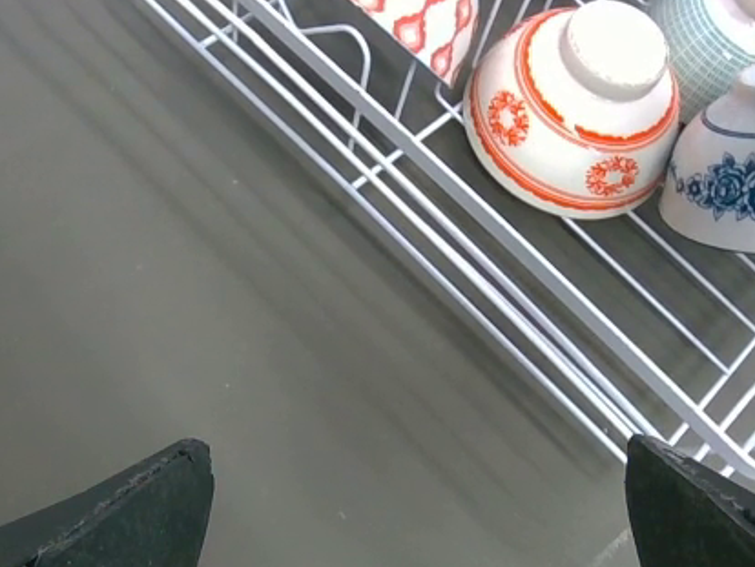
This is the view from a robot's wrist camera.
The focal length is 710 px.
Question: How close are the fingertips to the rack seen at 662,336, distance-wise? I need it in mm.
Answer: 257

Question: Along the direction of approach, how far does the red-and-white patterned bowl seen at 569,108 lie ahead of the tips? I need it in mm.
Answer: 212

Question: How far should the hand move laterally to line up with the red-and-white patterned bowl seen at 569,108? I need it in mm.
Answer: right: 68

